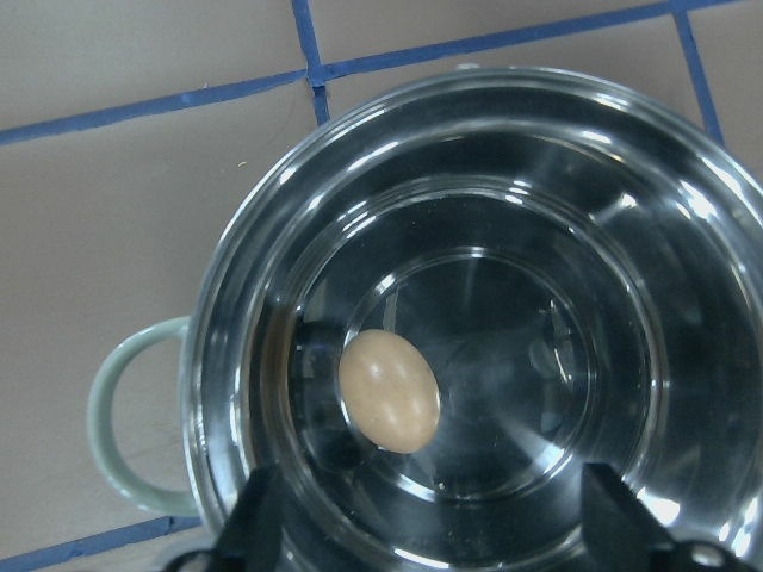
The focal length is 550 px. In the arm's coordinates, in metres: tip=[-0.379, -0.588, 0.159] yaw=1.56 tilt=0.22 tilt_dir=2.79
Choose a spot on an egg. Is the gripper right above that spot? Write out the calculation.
Egg: pixel (388, 384)
Spot straight below the gripper: (396, 432)
Error right in the picture ≈ -0.004 m
Error up in the picture ≈ 0.022 m
Picture right, in the arm's axes = (cos(yaw), sin(yaw)) = (cos(1.56), sin(1.56)) = (0.011, 1.000)
Picture up, in the arm's axes = (-sin(yaw), cos(yaw)) = (-1.000, 0.011)
Move = error right × picture right + error up × picture up = -0.004 × (0.011, 1.000) + 0.022 × (-1.000, 0.011) = (-0.022, -0.004) m
Target = tip + move = (-0.379, -0.588) + (-0.022, -0.004) = (-0.401, -0.592) m
Distance to move = √((-0.022)² + (-0.004)²) = 0.022 m
Lined up (within 0.02 m)? 0.022 ≥ 0.02, so no
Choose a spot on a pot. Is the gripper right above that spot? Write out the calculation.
Pot: pixel (531, 221)
Spot straight below the gripper: (396, 432)
Error right in the picture ≈ 0.066 m
Error up in the picture ≈ 0.100 m
Picture right, in the arm's axes = (cos(yaw), sin(yaw)) = (cos(1.56), sin(1.56)) = (0.011, 1.000)
Picture up, in the arm's axes = (-sin(yaw), cos(yaw)) = (-1.000, 0.011)
Move = error right × picture right + error up × picture up = 0.066 × (0.011, 1.000) + 0.100 × (-1.000, 0.011) = (-0.099, 0.067) m
Target = tip + move = (-0.379, -0.588) + (-0.099, 0.067) = (-0.478, -0.521) m
Distance to move = √((-0.099)² + 0.067²) = 0.120 m
Lined up (within 0.02 m)? 0.120 ≥ 0.02, so no
